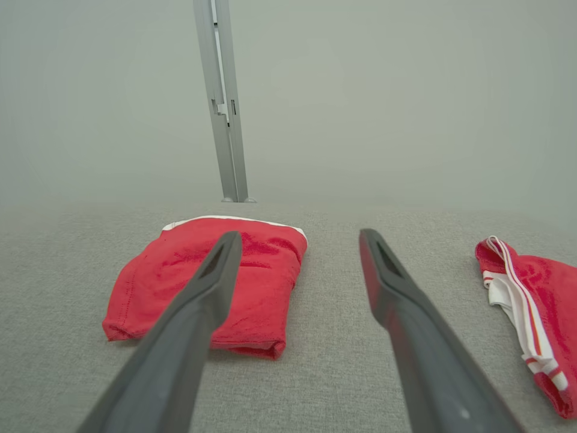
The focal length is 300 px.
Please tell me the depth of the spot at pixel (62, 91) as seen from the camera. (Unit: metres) 0.781 m.
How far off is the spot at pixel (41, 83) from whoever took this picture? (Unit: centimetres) 77.9 cm.
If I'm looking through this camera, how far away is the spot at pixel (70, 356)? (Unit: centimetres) 24.5 cm.
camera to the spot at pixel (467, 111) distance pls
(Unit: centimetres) 65.7 cm.
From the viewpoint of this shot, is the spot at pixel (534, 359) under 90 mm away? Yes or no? No.
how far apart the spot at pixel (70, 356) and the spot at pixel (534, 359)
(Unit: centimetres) 36.8 cm.
